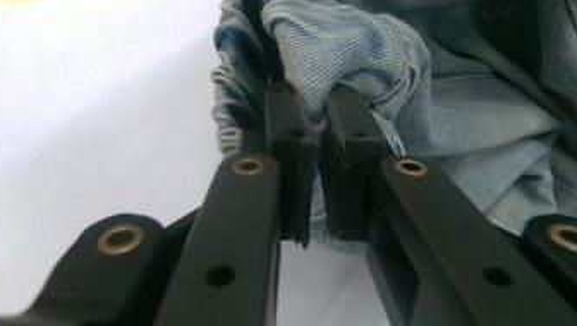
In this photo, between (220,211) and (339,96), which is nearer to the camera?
(220,211)

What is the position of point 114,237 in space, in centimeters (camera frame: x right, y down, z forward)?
(-3.1, 1.3, 6.5)

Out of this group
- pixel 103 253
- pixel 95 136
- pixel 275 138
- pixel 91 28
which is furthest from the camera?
pixel 91 28

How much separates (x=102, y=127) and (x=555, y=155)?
278 millimetres

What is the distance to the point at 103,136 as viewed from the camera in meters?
0.22

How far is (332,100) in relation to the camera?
0.10m

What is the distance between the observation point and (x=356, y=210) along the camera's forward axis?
89 mm

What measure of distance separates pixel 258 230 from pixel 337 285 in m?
0.15

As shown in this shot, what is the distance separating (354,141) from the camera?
0.279 ft

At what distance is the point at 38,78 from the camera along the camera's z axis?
237 mm

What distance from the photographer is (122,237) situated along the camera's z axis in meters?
0.07

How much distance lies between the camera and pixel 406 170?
0.08 meters

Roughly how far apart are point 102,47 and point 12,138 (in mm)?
89

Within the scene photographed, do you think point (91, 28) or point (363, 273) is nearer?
point (363, 273)

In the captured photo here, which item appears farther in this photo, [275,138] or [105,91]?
[105,91]

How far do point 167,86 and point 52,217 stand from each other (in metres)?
0.11

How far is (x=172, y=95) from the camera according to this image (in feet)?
0.81

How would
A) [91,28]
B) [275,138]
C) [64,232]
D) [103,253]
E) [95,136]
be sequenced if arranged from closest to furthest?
1. [103,253]
2. [275,138]
3. [64,232]
4. [95,136]
5. [91,28]

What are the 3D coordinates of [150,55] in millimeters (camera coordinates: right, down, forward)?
(-100, -77, 264)

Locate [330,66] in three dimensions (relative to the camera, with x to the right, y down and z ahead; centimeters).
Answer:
(1.2, -2.9, 10.9)

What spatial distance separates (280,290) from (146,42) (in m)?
0.20

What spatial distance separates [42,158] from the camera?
20.7 cm

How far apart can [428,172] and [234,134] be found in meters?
0.07
